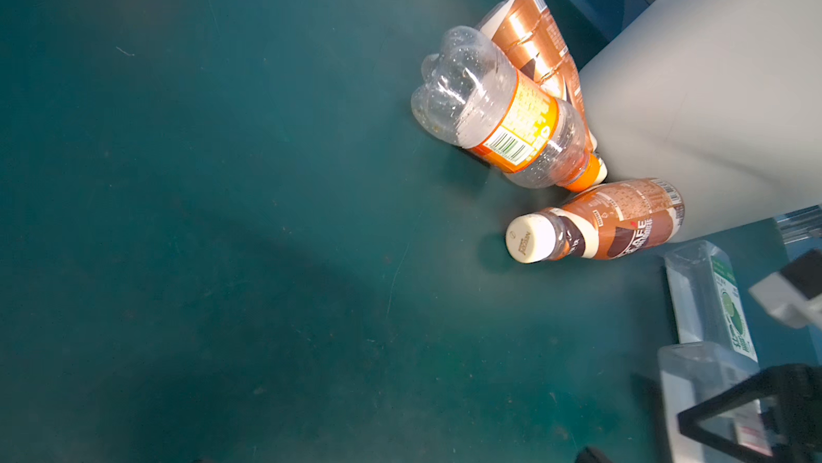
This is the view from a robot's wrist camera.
Is the brown-label bottle seen at column 623, row 217 under 3 cm wide?
[A] Yes [B] No
Answer: [B]
What should the robot do to move the orange label seen at column 512, row 147 to where the brown-label bottle seen at column 623, row 217 is? Give the distances along the camera's left/right, up/down and forward/back.
[A] left by 9.2 cm; down by 4.0 cm; forward by 2.6 cm [B] left by 9.2 cm; up by 4.0 cm; forward by 2.6 cm [C] right by 9.2 cm; down by 4.0 cm; forward by 2.6 cm [D] right by 9.2 cm; up by 4.0 cm; forward by 2.6 cm
Answer: [C]
